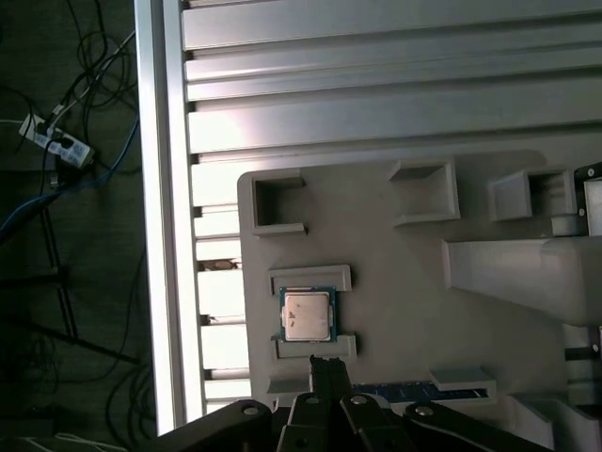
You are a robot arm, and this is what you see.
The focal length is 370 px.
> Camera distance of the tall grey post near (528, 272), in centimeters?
14.7 centimeters
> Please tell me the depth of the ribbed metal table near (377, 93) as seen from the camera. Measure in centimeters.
27.3 centimeters
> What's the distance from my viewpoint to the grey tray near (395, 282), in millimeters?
260 millimeters
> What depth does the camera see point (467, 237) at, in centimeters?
25.9 centimeters
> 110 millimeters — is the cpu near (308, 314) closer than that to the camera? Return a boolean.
false
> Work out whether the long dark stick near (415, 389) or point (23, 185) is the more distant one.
point (23, 185)
